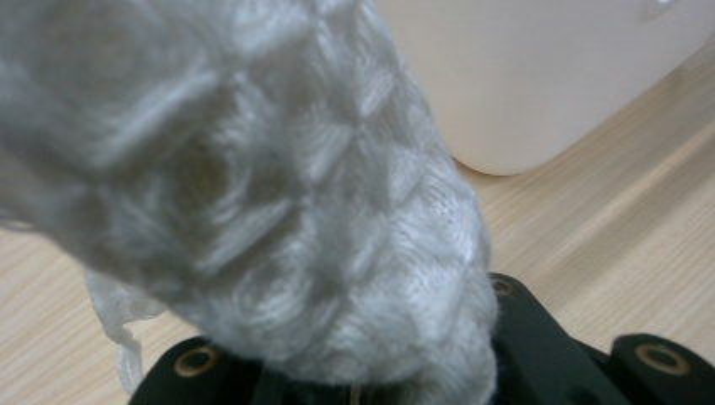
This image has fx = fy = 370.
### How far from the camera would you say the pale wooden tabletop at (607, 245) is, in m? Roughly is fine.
I'd say 0.17 m.

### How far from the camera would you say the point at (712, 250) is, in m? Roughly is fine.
I'd say 0.16 m.

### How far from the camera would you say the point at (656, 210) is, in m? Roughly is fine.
I'd say 0.17 m.

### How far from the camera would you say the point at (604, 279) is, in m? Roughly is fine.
I'd say 0.16 m.

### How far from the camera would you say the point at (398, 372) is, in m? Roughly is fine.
I'd say 0.06 m.

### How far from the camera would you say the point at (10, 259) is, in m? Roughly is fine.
I'd say 0.23 m.

